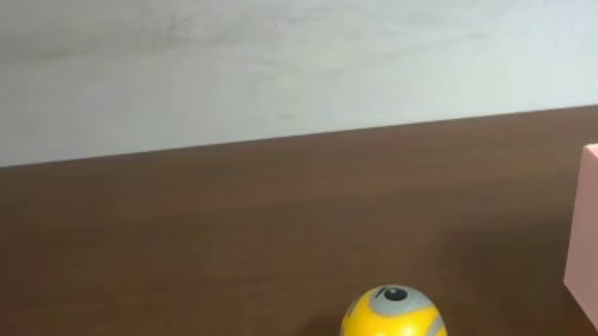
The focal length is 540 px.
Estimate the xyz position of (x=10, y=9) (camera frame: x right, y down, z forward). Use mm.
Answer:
(-286, -158, 584)

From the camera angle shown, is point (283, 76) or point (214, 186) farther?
point (283, 76)

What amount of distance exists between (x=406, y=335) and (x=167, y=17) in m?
0.438

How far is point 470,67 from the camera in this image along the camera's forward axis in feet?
1.932

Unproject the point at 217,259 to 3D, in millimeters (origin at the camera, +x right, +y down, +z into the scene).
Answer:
(-62, 73, 432)

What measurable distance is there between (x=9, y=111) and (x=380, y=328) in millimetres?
530

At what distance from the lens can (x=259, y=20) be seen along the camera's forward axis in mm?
577

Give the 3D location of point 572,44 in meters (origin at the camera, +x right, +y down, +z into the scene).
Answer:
(0.300, -0.136, 0.573)

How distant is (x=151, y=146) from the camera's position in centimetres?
64.3

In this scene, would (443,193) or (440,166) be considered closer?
(443,193)

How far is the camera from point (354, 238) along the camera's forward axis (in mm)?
430

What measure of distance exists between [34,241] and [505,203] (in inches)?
16.19

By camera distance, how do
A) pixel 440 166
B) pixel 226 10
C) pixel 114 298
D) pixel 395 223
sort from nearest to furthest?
pixel 114 298 < pixel 395 223 < pixel 440 166 < pixel 226 10

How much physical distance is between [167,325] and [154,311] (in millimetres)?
20

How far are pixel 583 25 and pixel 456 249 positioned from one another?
332 mm

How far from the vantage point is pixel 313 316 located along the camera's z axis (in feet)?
1.169

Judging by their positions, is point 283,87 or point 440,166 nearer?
point 440,166

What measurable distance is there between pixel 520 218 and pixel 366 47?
0.258 meters

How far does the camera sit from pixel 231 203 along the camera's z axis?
0.510 meters

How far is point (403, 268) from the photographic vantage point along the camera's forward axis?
1.269ft

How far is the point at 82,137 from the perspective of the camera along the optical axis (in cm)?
64.2

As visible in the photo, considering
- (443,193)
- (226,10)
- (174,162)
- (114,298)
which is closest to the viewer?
(114,298)

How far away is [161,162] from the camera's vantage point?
0.616 metres
